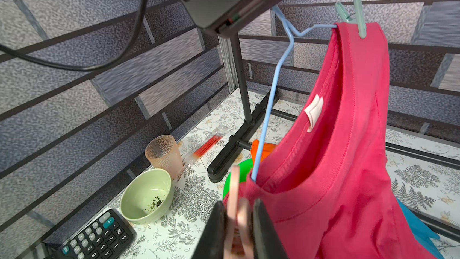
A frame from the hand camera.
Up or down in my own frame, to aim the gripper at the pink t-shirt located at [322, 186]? down
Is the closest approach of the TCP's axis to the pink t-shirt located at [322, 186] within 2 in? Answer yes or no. No
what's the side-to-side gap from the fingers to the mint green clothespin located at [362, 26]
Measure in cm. 16.4 to the right
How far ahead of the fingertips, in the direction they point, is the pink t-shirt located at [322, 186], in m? 0.051
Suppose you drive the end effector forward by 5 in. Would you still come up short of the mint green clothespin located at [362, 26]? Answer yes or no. Yes
